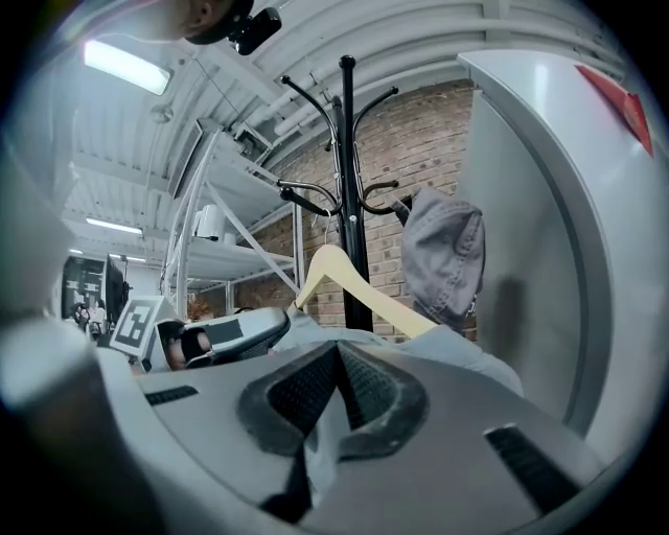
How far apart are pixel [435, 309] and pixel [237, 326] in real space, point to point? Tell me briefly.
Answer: A string stretched from pixel [435, 309] to pixel [237, 326] would measure 0.207 meters.
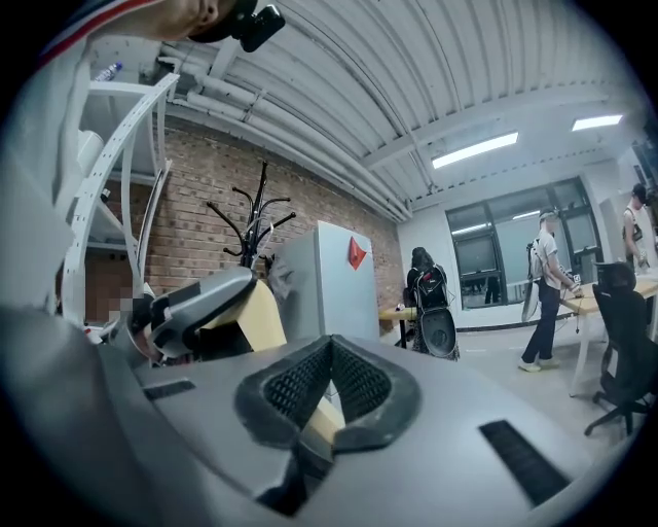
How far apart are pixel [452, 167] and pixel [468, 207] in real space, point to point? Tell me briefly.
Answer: A string stretched from pixel [452, 167] to pixel [468, 207] would measure 1.051 meters.
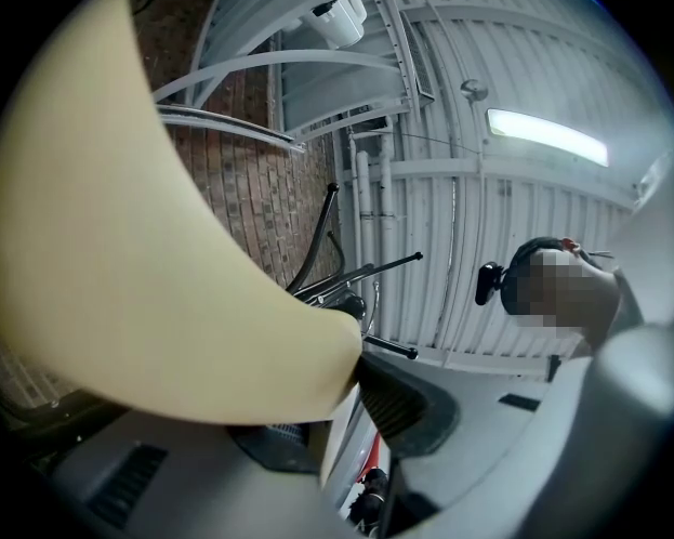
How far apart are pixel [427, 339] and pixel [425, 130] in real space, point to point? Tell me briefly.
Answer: A string stretched from pixel [427, 339] to pixel [425, 130] would measure 2.179 meters.
